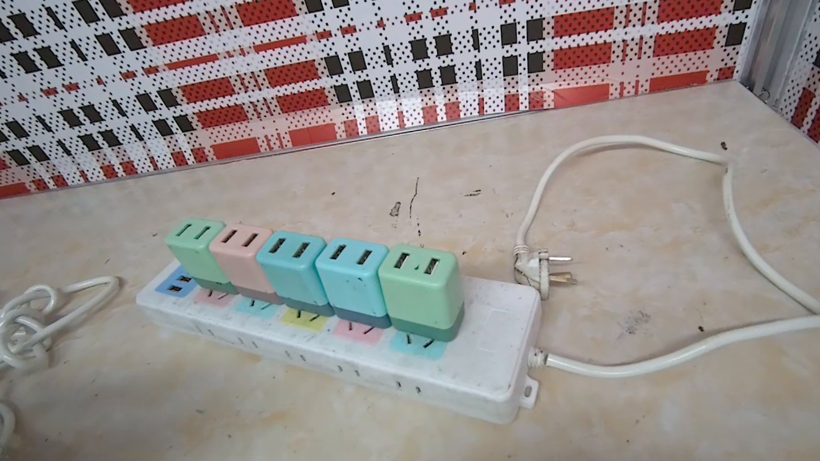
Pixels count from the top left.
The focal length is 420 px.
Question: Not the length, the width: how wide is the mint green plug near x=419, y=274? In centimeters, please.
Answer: 4.6 centimeters

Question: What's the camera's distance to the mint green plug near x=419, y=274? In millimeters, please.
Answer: 221 millimeters

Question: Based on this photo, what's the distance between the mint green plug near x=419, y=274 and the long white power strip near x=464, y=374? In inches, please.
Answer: 2.3 inches

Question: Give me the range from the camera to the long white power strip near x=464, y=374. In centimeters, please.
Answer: 22.9 centimeters

